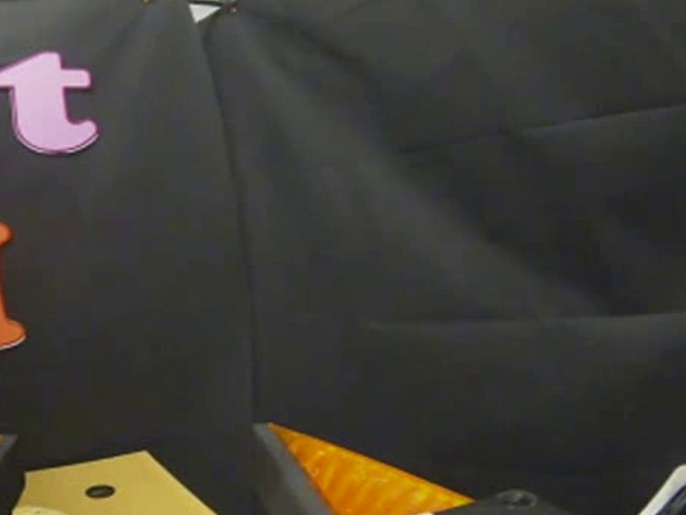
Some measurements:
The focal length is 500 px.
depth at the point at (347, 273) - 1.018 meters.
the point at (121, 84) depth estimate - 0.935 meters.
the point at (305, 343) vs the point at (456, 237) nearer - The point at (456, 237).
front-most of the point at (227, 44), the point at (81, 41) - The point at (81, 41).
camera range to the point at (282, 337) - 1.105 meters.
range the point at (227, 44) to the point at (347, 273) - 0.688 meters.
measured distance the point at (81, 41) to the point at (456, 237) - 0.897 meters.
